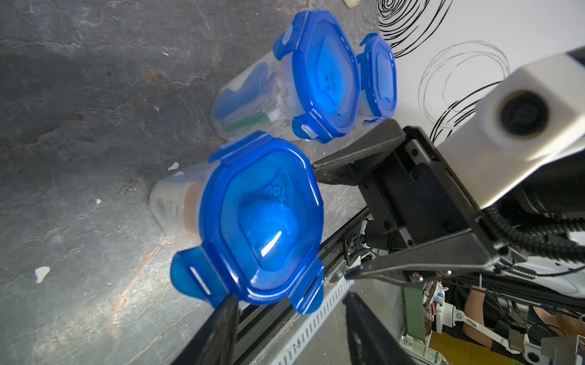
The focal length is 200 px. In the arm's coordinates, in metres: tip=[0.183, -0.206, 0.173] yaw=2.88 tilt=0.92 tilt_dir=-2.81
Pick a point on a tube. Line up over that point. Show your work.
Tube: pixel (251, 123)
Spot straight below the gripper: (268, 288)
Gap right in the image ≈ 0.049 m (as if seen from straight overhead; perspective puts the point's pixel left of the landing spot)
Gap up in the image ≈ 0.104 m
Image right, in the arm's axes = (cos(yaw), sin(yaw)) = (cos(2.88), sin(2.88)) = (-0.966, 0.259)
Image up, in the arm's axes = (-sin(yaw), cos(yaw)) = (-0.259, -0.966)
Move = gap right × image right + gap up × image up = 0.049 × (-0.966, 0.259) + 0.104 × (-0.259, -0.966) = (-0.074, -0.088) m
Target = tip + move = (0.183, -0.206) + (-0.074, -0.088) = (0.109, -0.294) m
Distance to move = √((-0.074)² + (-0.088)²) = 0.115 m
Lined up to begin with (within 0.02 m)? 0.115 ≥ 0.02, so no
